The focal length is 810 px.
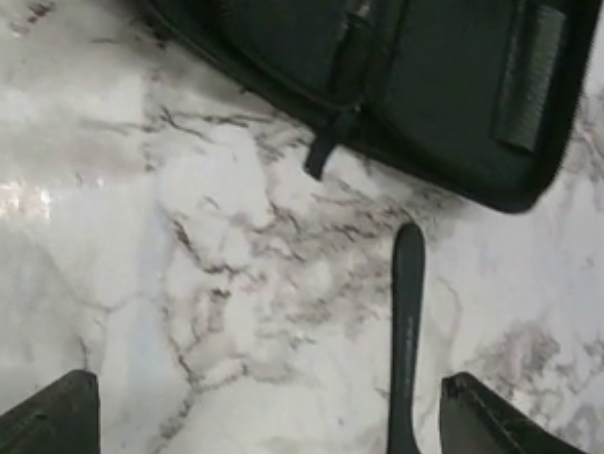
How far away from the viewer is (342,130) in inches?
10.11

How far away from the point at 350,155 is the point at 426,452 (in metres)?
0.124

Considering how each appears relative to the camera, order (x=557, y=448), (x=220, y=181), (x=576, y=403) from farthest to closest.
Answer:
(x=576, y=403), (x=220, y=181), (x=557, y=448)

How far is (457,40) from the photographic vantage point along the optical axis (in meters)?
0.290

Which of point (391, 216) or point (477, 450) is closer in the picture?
point (477, 450)

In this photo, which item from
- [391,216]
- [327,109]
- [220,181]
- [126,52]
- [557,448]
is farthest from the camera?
[391,216]

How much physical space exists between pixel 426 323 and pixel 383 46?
0.109 meters

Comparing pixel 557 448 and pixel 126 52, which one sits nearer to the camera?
pixel 557 448

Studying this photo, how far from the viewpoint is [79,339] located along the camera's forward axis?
0.601 ft

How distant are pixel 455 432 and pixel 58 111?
0.110 m

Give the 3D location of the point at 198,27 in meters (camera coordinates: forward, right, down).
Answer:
(0.185, -0.023, -0.045)

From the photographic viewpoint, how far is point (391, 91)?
0.888ft

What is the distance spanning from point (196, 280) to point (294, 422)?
62mm

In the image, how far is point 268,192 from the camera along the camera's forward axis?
0.781ft

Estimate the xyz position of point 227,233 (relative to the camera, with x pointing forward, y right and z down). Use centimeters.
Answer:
(22.4, -2.1, 0.2)

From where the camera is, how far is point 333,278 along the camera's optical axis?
0.864 feet

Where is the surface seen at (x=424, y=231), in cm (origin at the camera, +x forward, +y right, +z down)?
(31.2, 4.7, 0.2)

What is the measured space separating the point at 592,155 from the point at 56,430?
415mm

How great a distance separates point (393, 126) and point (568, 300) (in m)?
0.220

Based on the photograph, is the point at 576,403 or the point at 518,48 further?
the point at 576,403

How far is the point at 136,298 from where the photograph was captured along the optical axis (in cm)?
19.7

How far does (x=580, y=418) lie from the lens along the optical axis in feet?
1.509

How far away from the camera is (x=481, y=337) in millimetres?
353
